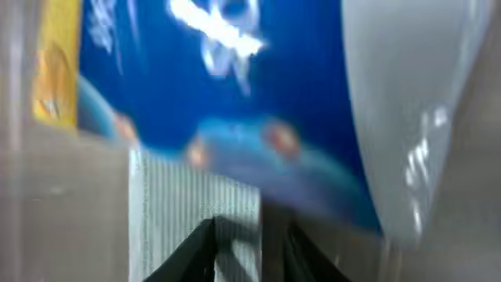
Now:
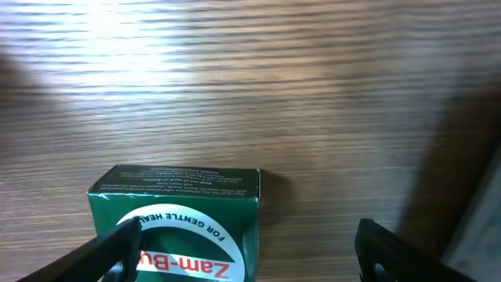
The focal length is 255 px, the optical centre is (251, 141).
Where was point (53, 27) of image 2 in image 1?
out of view
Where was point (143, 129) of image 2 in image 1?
out of view
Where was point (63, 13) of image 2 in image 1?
out of view
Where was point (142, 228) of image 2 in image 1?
moved
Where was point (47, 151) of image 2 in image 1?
out of view
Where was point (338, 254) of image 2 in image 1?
out of view
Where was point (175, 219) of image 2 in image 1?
out of view
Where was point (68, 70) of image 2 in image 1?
out of view
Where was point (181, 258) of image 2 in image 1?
out of view
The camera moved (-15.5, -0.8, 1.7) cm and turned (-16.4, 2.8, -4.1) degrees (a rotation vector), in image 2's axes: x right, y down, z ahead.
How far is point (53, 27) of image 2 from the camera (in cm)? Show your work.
Same point in image 1: out of view, so can't triangulate
Depth ≈ 9.6 cm
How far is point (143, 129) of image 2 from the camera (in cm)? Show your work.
Same point in image 1: out of view, so can't triangulate
Depth ≈ 10.9 cm
